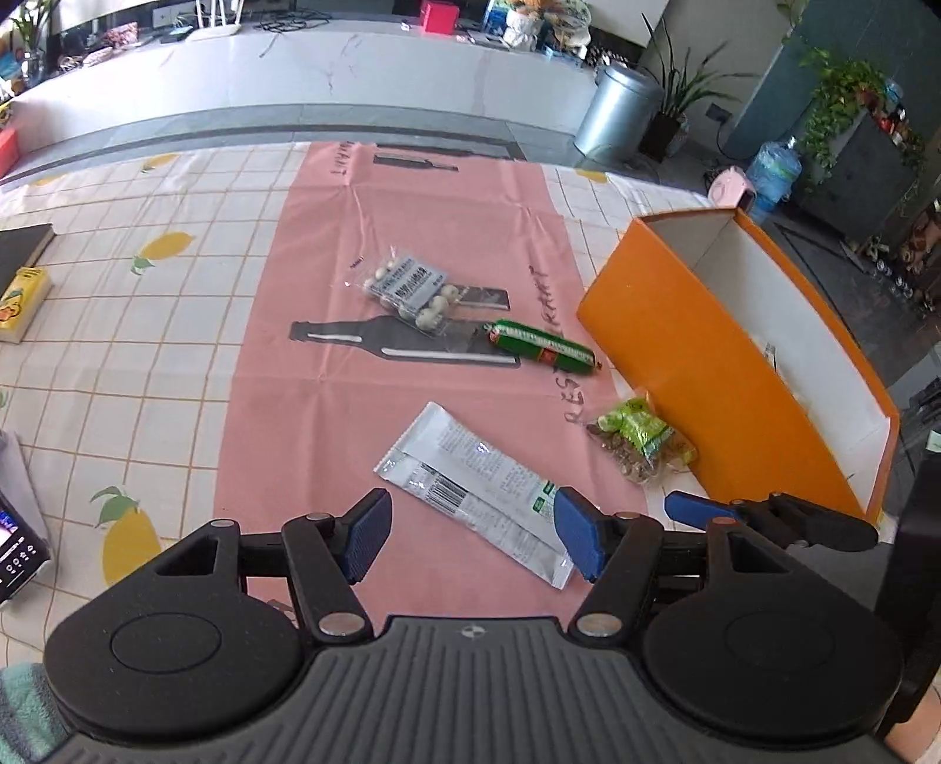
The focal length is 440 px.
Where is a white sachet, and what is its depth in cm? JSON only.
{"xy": [476, 488], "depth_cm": 26.5}
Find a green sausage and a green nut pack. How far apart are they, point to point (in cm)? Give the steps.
Green sausage: pixel (541, 344), depth ≈ 32.6 cm
Green nut pack: pixel (637, 438), depth ≈ 29.0 cm
Gap in the image plane ≈ 9.3 cm
Depth gap = 32.6 - 29.0 = 3.6 cm
Straight-line distance = √(gap in the image plane² + depth gap²) = √(9.3² + 3.6²) = 10.0 cm
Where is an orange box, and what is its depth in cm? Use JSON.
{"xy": [699, 358], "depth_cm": 28.5}
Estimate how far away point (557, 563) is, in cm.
25.4
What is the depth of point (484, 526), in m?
0.255
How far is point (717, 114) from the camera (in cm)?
176.1
